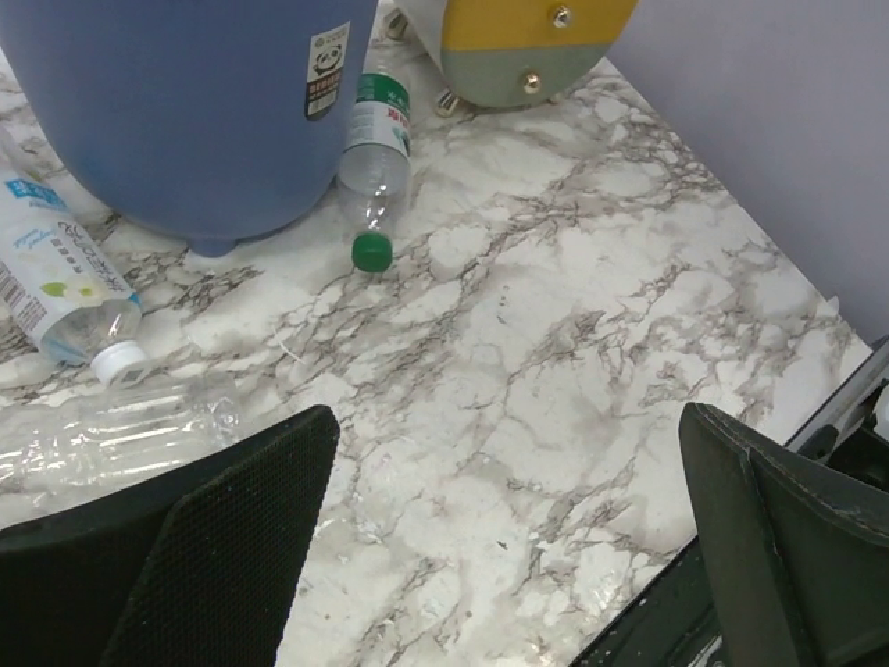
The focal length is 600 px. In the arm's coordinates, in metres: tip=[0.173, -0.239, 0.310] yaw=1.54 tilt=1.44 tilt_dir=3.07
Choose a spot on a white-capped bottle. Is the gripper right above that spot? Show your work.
White-capped bottle: at (34, 253)
Going straight down, the gripper lands at: (362, 599)
Offset right in the image ≈ -0.228 m
Offset up in the image ≈ 0.174 m
Image right, in the arm's axes = (cos(yaw), sin(yaw)) = (cos(1.54), sin(1.54)) = (0.031, 1.000)
Image up, in the arm's axes = (-sin(yaw), cos(yaw)) = (-1.000, 0.031)
Move = offset right · image right + offset up · image up = -0.228 · (0.031, 1.000) + 0.174 · (-1.000, 0.031) = (-0.181, -0.223) m
New position = tip + move = (0.173, -0.239) + (-0.181, -0.223) = (-0.008, -0.462) m
Distance to move = √((-0.181)² + (-0.223)²) = 0.287 m
Lined up (within 0.02 m)? 0.287 ≥ 0.02, so no
